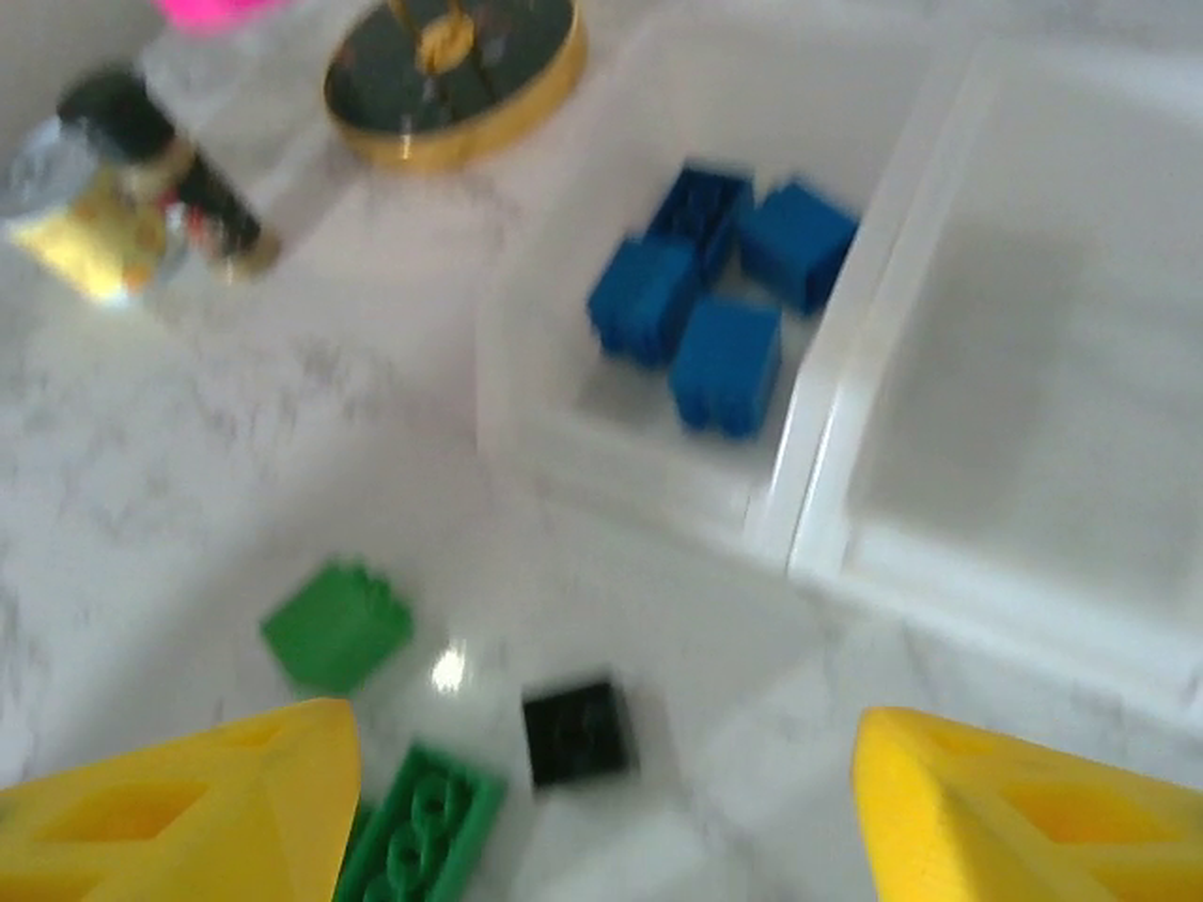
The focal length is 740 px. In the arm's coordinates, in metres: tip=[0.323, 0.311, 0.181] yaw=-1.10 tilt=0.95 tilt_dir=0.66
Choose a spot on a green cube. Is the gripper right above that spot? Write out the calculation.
Green cube: pixel (335, 630)
Where the gripper would land: (738, 812)
Gap right in the picture ≈ -0.133 m
Gap up in the picture ≈ 0.056 m
Picture right, in the arm's axes = (cos(yaw), sin(yaw)) = (cos(-1.10), sin(-1.10)) = (0.454, -0.891)
Picture up, in the arm's axes = (-sin(yaw), cos(yaw)) = (0.891, 0.454)
Move = gap right × picture right + gap up × picture up = -0.133 × (0.454, -0.891) + 0.056 × (0.891, 0.454) = (-0.010, 0.144) m
New position = tip + move = (0.323, 0.311) + (-0.010, 0.144) = (0.313, 0.455) m
Length of the move = √((-0.010)² + 0.144²) = 0.144 m
Lined up (within 0.02 m)? 0.144 ≥ 0.02, so no
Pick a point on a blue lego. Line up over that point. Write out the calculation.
Blue lego: pixel (728, 357)
Where the gripper would land: (738, 812)
Gap right in the picture ≈ 0.012 m
Gap up in the picture ≈ 0.143 m
Picture right, in the arm's axes = (cos(yaw), sin(yaw)) = (cos(-1.10), sin(-1.10)) = (0.454, -0.891)
Picture up, in the arm's axes = (-sin(yaw), cos(yaw)) = (0.891, 0.454)
Move = gap right × picture right + gap up × picture up = 0.012 × (0.454, -0.891) + 0.143 × (0.891, 0.454) = (0.133, 0.054) m
New position = tip + move = (0.323, 0.311) + (0.133, 0.054) = (0.456, 0.365) m
Length of the move = √(0.133² + 0.054²) = 0.144 m
Lined up to begin with (within 0.02 m)? 0.144 ≥ 0.02, so no
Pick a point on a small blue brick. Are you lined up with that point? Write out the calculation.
Small blue brick: pixel (641, 301)
Where the gripper would land: (738, 812)
Gap right in the picture ≈ -0.019 m
Gap up in the picture ≈ 0.175 m
Picture right, in the arm's axes = (cos(yaw), sin(yaw)) = (cos(-1.10), sin(-1.10)) = (0.454, -0.891)
Picture up, in the arm's axes = (-sin(yaw), cos(yaw)) = (0.891, 0.454)
Move = gap right × picture right + gap up × picture up = -0.019 × (0.454, -0.891) + 0.175 × (0.891, 0.454) = (0.147, 0.096) m
New position = tip + move = (0.323, 0.311) + (0.147, 0.096) = (0.470, 0.407) m
Length of the move = √(0.147² + 0.096²) = 0.176 m
Lined up (within 0.02 m)? 0.176 ≥ 0.02, so no
